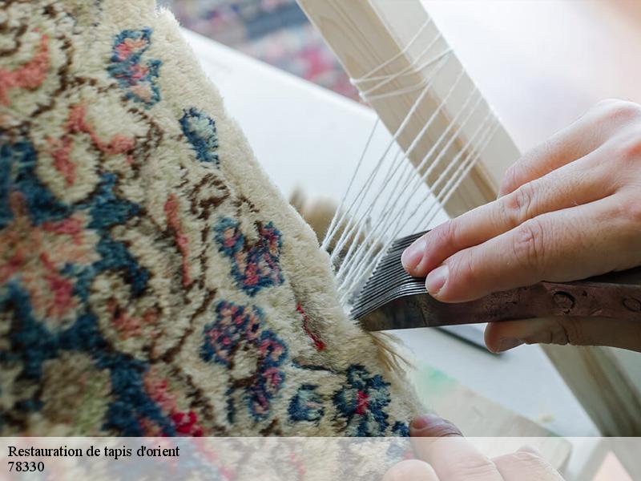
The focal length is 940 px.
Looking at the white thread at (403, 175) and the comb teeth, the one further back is the white thread.
